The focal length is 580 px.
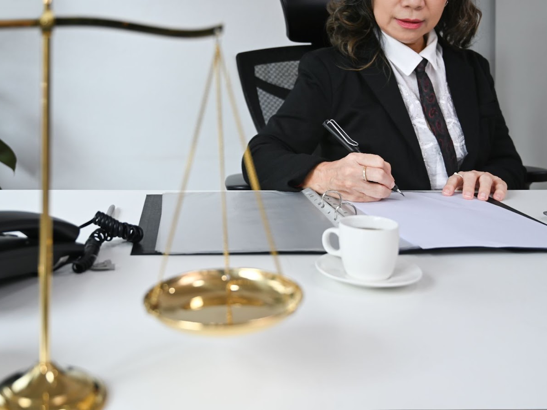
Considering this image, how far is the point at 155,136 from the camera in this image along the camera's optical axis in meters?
2.72

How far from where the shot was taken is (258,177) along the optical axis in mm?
1280

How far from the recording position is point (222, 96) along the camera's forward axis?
2591 millimetres

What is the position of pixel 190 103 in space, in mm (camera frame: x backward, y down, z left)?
(-2694, -469, 382)

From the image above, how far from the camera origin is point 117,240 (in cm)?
83

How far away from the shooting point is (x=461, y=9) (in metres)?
1.70

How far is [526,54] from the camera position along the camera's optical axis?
8.02 feet

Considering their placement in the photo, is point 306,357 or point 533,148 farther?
point 533,148

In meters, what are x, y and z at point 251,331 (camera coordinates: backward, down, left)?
(-0.37, 0.08, 0.01)

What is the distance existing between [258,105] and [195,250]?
3.46ft

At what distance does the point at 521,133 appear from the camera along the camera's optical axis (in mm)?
2577

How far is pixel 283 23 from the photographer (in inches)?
103

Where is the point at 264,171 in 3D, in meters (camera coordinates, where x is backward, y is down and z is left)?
(-1.26, -0.07, 0.02)

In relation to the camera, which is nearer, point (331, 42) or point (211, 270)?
point (211, 270)

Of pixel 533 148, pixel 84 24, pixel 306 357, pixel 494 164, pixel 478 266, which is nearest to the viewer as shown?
pixel 84 24

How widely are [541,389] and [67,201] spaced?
0.89 metres

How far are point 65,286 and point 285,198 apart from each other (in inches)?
21.3

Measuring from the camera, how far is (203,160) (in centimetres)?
277

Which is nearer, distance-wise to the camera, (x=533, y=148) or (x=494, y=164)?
(x=494, y=164)

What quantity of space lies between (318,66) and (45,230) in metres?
1.26

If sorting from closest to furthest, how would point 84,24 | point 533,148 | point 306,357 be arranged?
point 84,24 → point 306,357 → point 533,148

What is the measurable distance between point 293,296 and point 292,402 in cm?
8

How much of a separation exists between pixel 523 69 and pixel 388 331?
230cm
